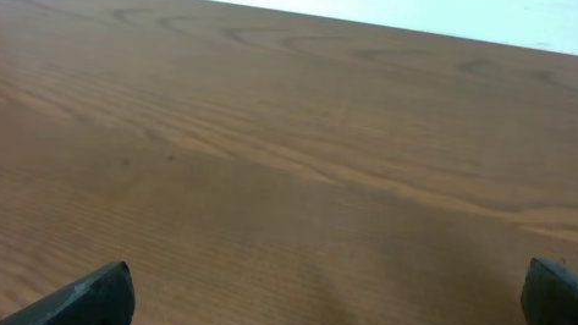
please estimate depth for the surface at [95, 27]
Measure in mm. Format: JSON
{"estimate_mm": 593}
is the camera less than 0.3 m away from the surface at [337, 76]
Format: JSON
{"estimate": false}
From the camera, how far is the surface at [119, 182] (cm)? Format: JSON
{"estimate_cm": 35.0}
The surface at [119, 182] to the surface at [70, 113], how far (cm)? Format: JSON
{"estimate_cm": 13.4}
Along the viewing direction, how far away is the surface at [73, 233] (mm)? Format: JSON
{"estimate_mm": 310}
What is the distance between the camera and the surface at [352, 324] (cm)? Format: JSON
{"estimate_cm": 24.8}
